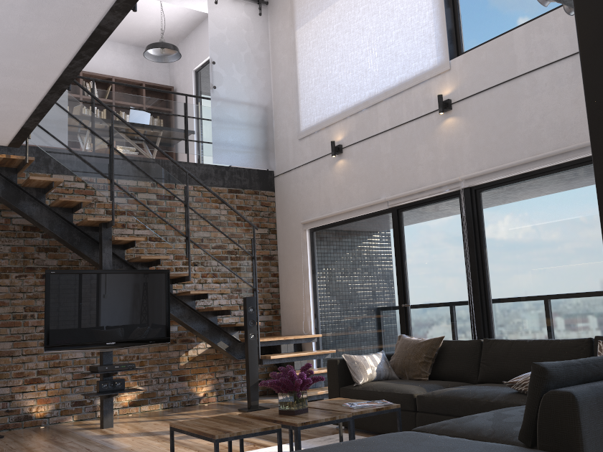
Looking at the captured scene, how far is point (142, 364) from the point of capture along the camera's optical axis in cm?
729

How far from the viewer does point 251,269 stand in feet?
23.5

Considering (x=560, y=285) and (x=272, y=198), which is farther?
(x=272, y=198)

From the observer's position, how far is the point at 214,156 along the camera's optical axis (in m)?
8.14

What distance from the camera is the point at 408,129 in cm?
650

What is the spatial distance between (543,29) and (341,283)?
3.57 metres

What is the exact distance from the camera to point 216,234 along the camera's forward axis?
698 centimetres

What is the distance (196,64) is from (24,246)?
5248 millimetres

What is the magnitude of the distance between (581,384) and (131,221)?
19.0ft

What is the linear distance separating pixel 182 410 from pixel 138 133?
309 cm

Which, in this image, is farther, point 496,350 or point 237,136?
point 237,136

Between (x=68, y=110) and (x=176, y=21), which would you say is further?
(x=176, y=21)

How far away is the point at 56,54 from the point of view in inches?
160

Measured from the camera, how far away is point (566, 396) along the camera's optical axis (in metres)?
2.51

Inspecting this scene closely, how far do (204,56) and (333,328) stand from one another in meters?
5.49

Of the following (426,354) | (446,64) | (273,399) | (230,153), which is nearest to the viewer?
(426,354)

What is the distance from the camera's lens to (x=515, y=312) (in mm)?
5428

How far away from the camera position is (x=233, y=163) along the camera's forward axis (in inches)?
326

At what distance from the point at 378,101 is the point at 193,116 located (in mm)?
2608

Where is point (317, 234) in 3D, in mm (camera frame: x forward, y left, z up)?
(7892, -202, -102)

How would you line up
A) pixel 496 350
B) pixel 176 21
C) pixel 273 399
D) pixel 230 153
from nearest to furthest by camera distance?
pixel 496 350
pixel 273 399
pixel 230 153
pixel 176 21

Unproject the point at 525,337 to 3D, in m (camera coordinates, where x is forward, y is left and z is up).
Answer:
(5.33, -1.90, -0.94)

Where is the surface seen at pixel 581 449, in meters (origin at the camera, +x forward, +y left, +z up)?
(2.45, -1.09, -0.87)
